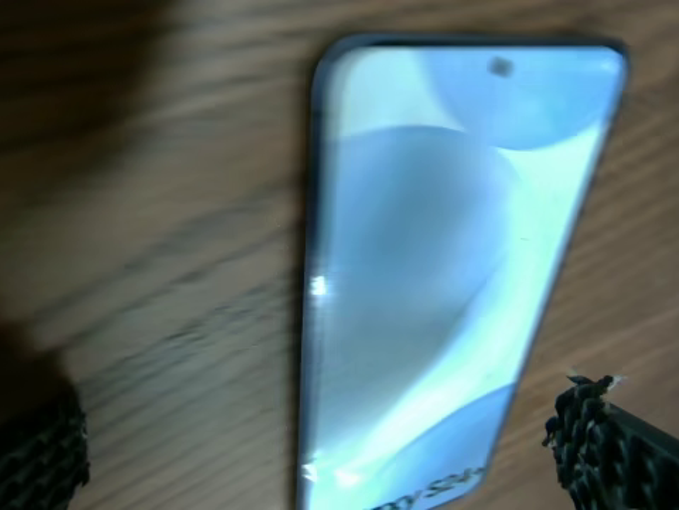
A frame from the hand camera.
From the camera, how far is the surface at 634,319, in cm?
19.0cm.
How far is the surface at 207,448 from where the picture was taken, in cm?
11.5cm.
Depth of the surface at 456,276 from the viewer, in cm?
11.5cm.
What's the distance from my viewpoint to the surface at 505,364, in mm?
145mm.
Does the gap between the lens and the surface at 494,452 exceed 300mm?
No.
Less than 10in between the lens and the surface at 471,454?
Yes.
